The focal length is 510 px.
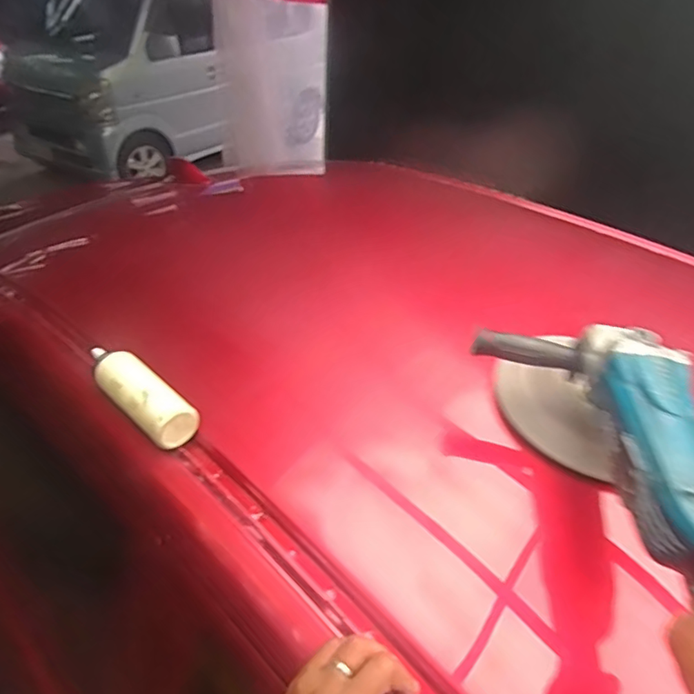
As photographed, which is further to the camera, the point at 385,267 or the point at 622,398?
the point at 385,267

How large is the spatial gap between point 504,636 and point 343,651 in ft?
2.502

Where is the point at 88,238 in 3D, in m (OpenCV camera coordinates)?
(-0.690, -0.290, 1.375)

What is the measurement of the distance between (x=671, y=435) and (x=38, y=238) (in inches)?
54.78

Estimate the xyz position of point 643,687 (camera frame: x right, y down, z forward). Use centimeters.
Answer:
(29.3, 33.7, 50.9)

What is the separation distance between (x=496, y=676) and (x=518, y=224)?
0.974 meters

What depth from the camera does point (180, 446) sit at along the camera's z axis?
2.018 feet

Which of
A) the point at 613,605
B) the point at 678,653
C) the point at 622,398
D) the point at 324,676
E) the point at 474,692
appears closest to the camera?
the point at 678,653

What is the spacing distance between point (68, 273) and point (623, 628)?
1446mm

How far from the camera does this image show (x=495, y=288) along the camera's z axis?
4.091 feet

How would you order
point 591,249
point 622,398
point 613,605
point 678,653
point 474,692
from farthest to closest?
point 591,249 → point 474,692 → point 613,605 → point 622,398 → point 678,653

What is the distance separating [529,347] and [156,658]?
602 mm

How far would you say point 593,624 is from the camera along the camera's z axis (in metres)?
0.563

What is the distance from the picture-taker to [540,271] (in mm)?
1197

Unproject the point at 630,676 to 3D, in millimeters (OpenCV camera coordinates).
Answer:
(286, 333, 520)

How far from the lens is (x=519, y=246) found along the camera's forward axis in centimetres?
122.3

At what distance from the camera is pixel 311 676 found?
1.370ft

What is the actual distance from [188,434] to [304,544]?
188 millimetres

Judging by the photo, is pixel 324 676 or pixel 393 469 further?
pixel 393 469

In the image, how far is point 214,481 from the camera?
1.906ft

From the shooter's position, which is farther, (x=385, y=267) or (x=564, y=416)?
(x=385, y=267)

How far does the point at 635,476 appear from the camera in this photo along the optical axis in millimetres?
445

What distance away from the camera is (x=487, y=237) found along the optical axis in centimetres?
128.9
